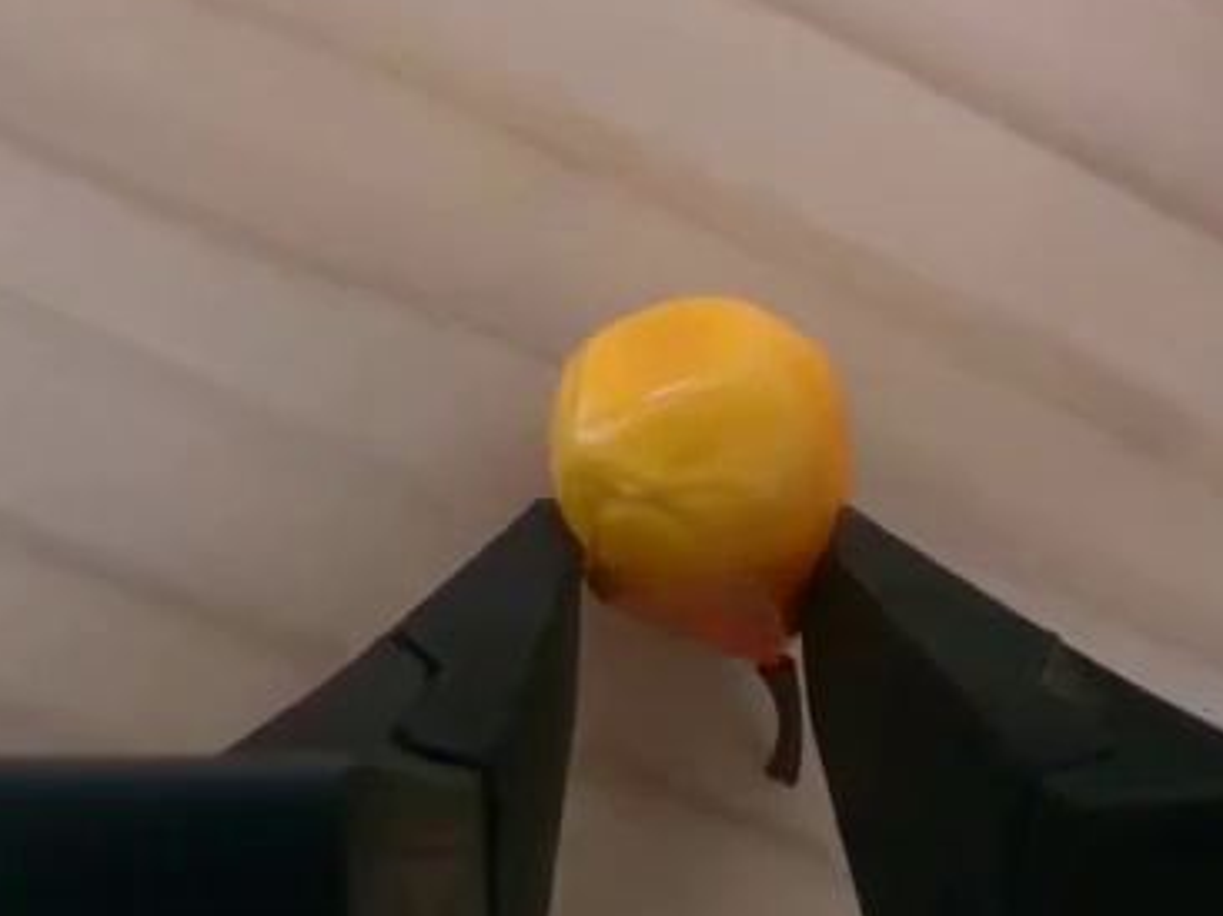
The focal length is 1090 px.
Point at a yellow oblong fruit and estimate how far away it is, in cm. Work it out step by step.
Location: (700, 439)
Endpoints: (636, 614), (754, 305)
Apparent span = sqrt((754 - 636)^2 + (614 - 305)^2) = 331 px
Physical span ≈ 3.0 cm
Distance from the camera = focal length * physical span / apparent span = 1090 * 3.0 / 331 = 9.9 cm
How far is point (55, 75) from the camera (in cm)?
12.0
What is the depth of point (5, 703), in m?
0.108
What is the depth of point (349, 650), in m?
0.114
